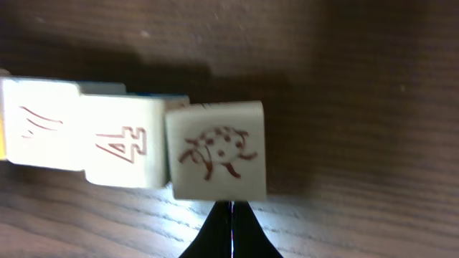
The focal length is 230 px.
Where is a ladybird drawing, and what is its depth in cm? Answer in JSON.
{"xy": [219, 146], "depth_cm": 6.9}
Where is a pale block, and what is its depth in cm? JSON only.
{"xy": [125, 149], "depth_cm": 7.4}
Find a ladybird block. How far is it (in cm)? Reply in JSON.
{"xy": [216, 131], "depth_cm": 6.9}
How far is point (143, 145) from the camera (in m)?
0.073
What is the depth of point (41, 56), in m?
0.106
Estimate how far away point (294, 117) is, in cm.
9.7
